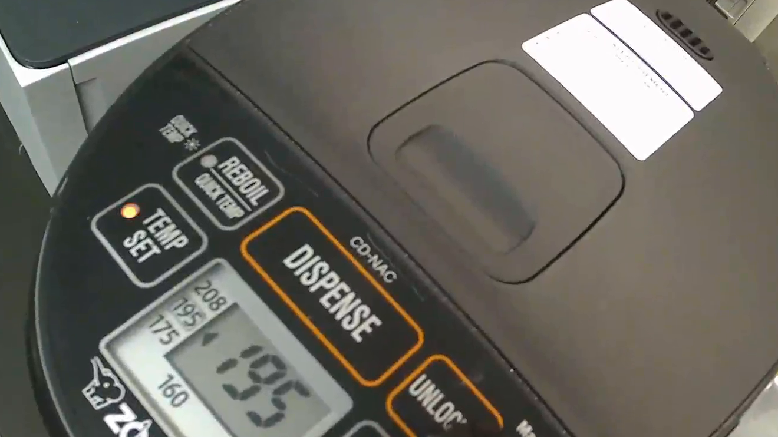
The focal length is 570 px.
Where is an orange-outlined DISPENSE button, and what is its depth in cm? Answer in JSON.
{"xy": [314, 274], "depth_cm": 12.6}
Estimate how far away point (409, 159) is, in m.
0.14
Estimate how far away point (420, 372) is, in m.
0.12
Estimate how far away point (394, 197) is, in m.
0.14
